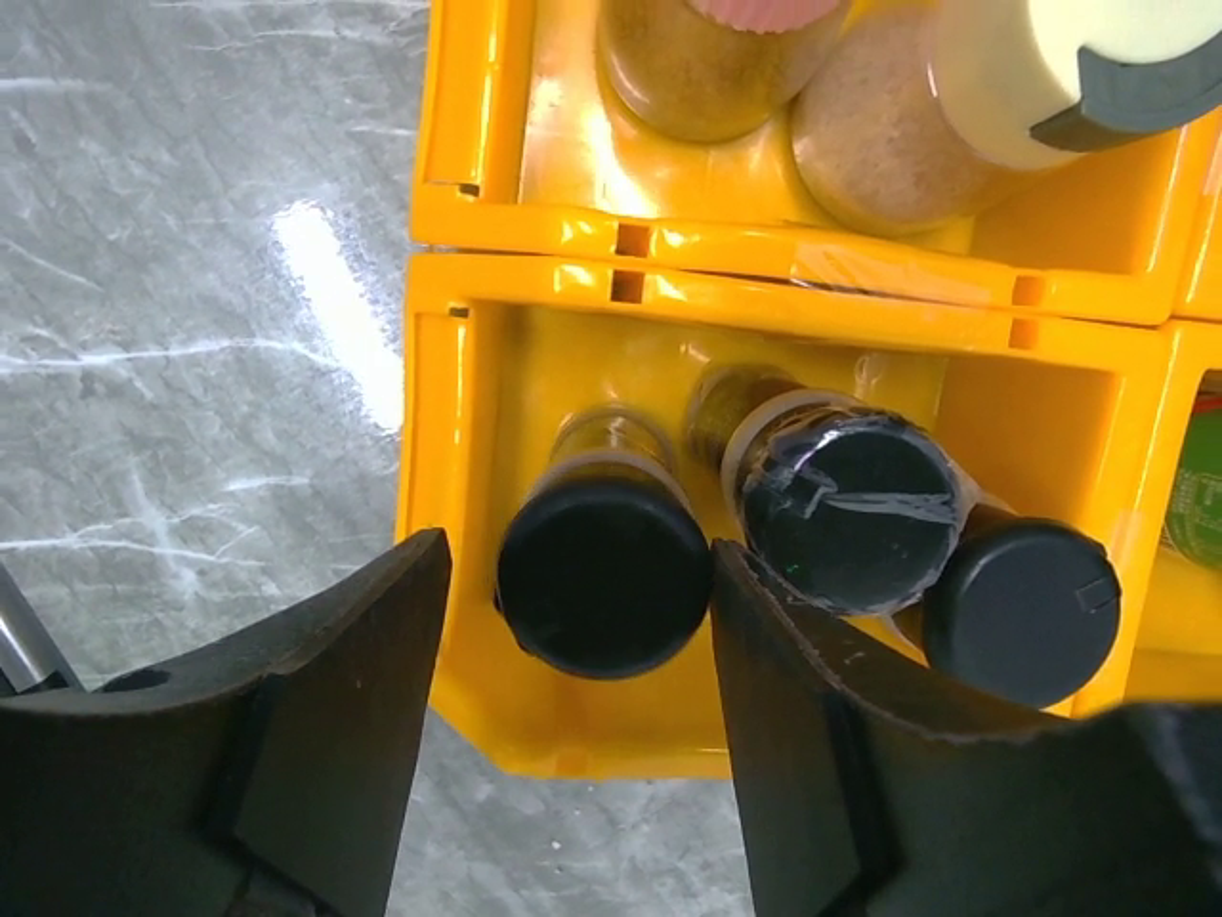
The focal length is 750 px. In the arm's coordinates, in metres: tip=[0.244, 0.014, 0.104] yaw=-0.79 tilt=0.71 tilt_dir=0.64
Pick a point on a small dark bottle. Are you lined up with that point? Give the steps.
Small dark bottle: at (604, 568)
Going straight down, the gripper lands at: (578, 552)
Gap right in the image ≈ 0.003 m
Gap up in the image ≈ 0.003 m
Image right, in the arm's axes = (cos(yaw), sin(yaw)) = (cos(-0.79), sin(-0.79)) = (0.704, -0.710)
Image up, in the arm's axes = (-sin(yaw), cos(yaw)) = (0.710, 0.704)
Move = gap right · image right + gap up · image up = 0.003 · (0.704, -0.710) + 0.003 · (0.710, 0.704) = (0.004, 0.000) m
New position = tip + move = (0.244, 0.014) + (0.004, 0.000) = (0.248, 0.014) m
Length of the move = √(0.004² + 0.000²) = 0.004 m
Lined up (within 0.02 m)? 0.004 < 0.02, so yes
